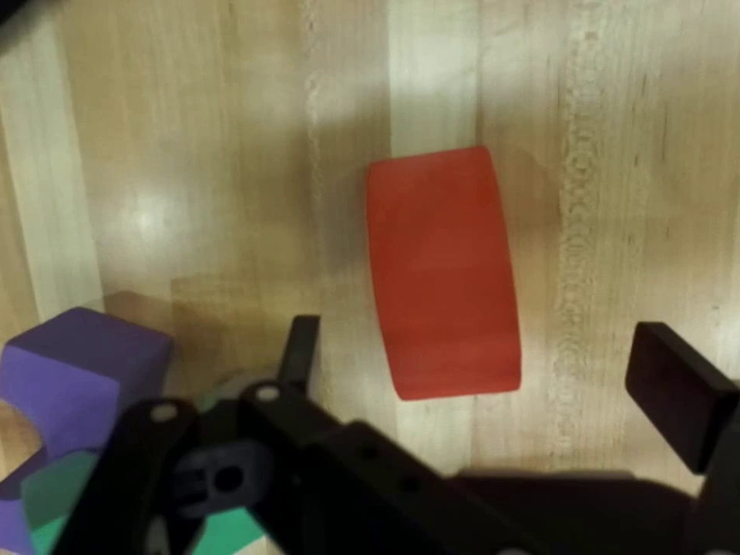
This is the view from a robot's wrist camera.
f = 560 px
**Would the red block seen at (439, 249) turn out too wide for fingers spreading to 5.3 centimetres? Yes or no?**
no

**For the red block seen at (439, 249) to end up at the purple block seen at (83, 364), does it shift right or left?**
left

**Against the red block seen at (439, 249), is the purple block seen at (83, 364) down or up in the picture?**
down

